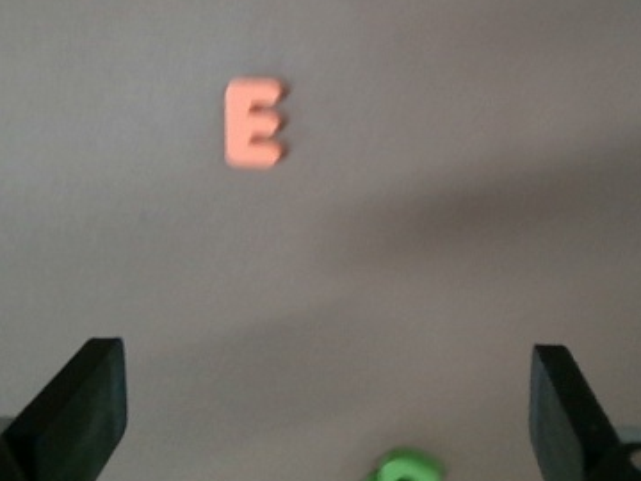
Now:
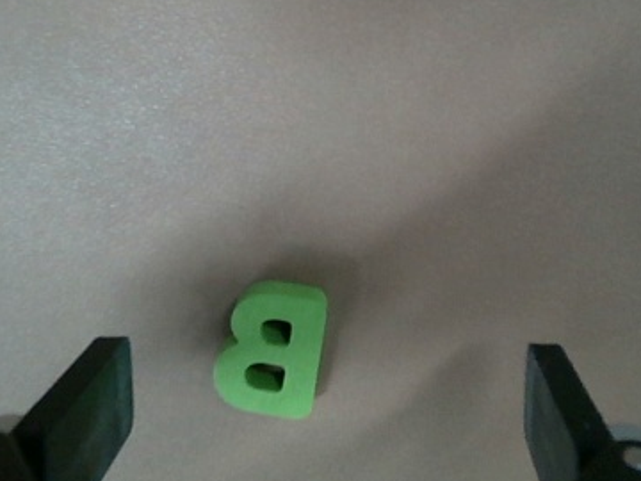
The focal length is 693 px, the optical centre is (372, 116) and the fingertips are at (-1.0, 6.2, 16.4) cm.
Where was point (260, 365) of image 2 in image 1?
out of view
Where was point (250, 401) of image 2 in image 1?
out of view
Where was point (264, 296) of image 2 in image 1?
[399, 463]
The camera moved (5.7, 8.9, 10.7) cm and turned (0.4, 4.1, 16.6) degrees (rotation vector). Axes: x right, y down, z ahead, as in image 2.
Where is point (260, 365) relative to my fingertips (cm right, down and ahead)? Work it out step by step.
Same point in image 1: out of view, so can't triangulate
Estimated depth: about 17.1 cm
Right of the camera = (x - centre x) * depth / focal length = (260 - 372) * 17.1 / 693 = -2.8 cm
Down from the camera = (y - centre y) * depth / focal length = (365 - 116) * 17.1 / 693 = 6.1 cm
From the fingertips = (right, down, depth) - fingertips = (-2.8, 6.1, 17.1) - (-1.0, 6.2, 16.4) = (-1.8, -0.1, 0.7) cm
Between the fingers? maybe
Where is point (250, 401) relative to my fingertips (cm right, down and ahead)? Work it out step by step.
Same point in image 1: out of view, so can't triangulate
Estimated depth: about 16.7 cm
Right of the camera = (x - centre x) * depth / focal length = (250 - 372) * 16.7 / 693 = -2.9 cm
Down from the camera = (y - centre y) * depth / focal length = (401 - 116) * 16.7 / 693 = 6.9 cm
From the fingertips = (right, down, depth) - fingertips = (-2.9, 6.9, 16.7) - (-1.0, 6.2, 16.4) = (-1.9, 0.7, 0.3) cm
Between the fingers? yes
